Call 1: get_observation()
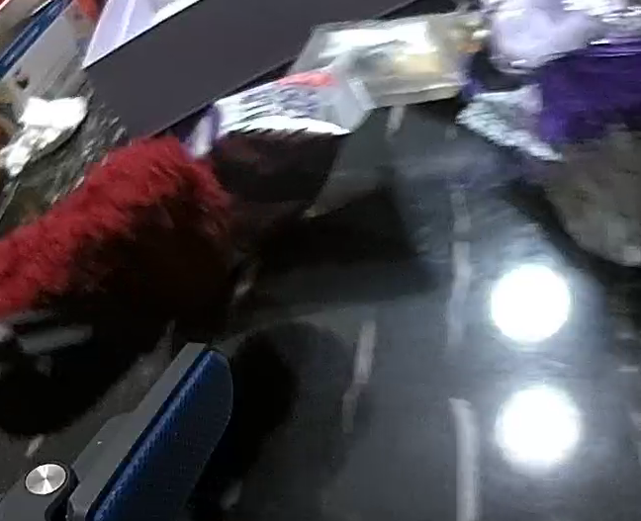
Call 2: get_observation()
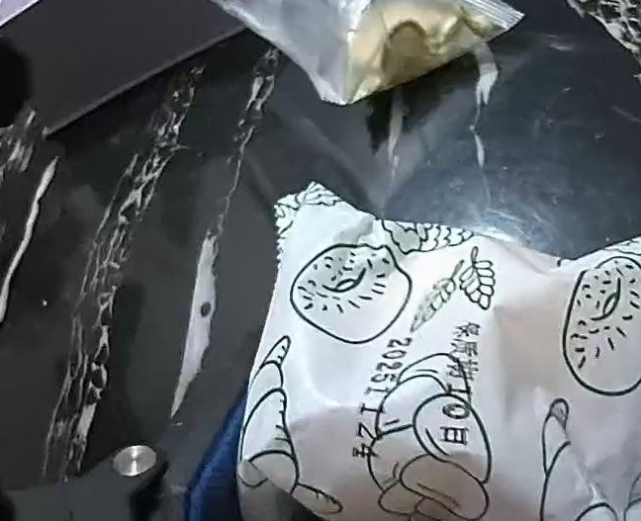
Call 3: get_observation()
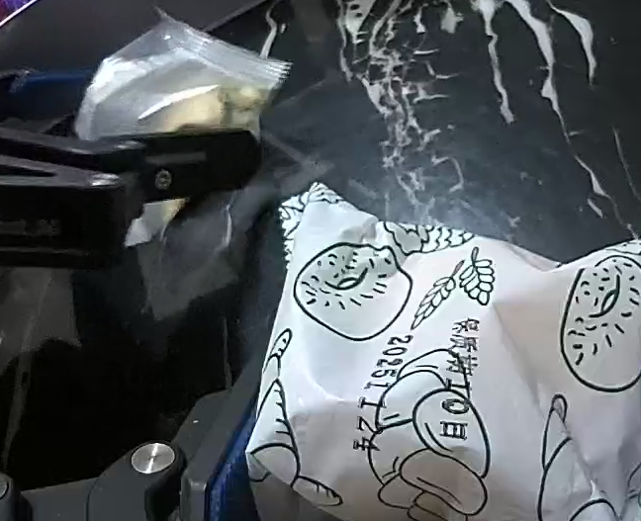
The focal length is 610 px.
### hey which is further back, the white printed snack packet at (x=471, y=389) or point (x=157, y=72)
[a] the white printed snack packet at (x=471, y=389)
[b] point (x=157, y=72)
[b]

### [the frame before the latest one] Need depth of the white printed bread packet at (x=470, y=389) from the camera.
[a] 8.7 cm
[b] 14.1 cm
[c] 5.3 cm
[a]

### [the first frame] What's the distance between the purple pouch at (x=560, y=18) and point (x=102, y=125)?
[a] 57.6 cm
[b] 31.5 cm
[b]

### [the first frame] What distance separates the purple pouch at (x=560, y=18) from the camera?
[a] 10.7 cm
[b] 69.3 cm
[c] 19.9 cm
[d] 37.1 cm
[c]

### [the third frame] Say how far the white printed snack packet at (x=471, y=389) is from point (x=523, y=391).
0.8 cm

